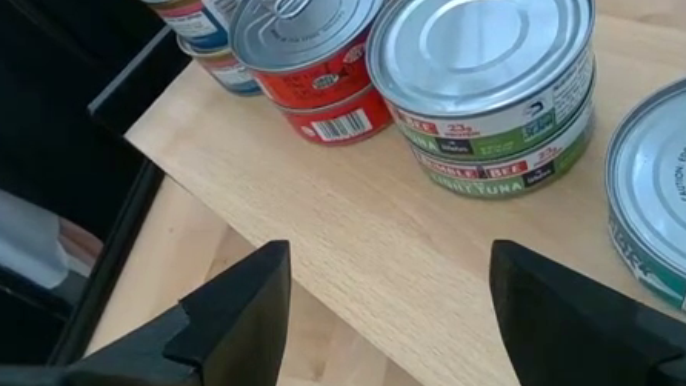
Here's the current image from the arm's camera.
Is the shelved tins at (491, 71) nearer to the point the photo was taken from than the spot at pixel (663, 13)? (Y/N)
Y
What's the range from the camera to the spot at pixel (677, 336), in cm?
Looks like 6.4 cm.
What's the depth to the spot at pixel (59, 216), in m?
Roughly 1.308 m from the viewpoint.
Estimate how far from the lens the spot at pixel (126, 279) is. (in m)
Looks like 0.521 m.
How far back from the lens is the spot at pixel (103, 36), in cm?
It's about 180.9 cm away.
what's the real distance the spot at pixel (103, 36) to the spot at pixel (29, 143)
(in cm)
approx 67.2 cm
